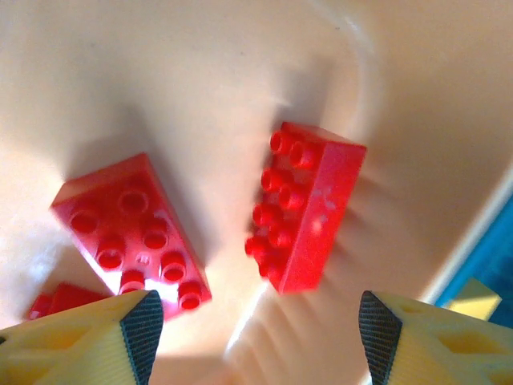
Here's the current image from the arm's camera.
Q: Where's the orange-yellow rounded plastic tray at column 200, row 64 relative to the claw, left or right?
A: left
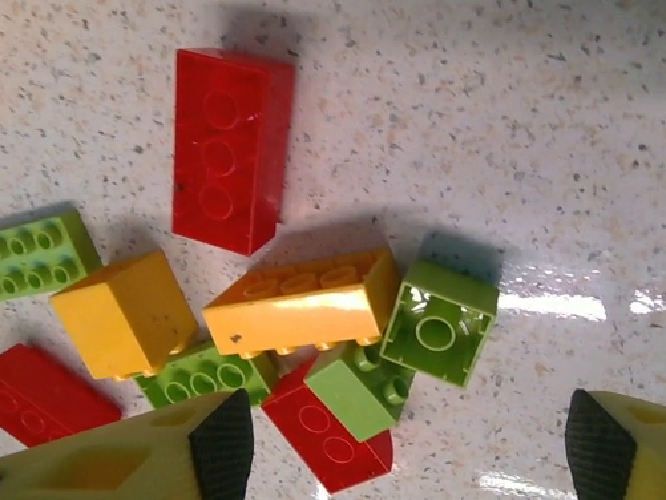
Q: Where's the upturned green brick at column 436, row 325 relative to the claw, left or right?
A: right
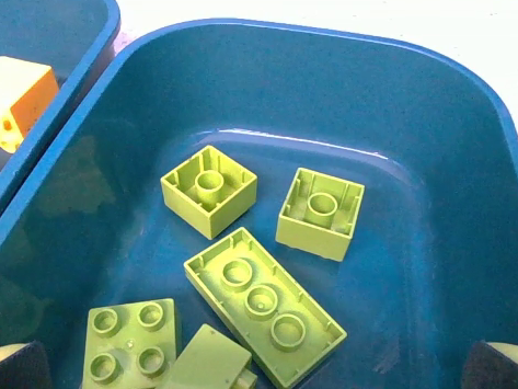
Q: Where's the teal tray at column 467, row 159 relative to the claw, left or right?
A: right
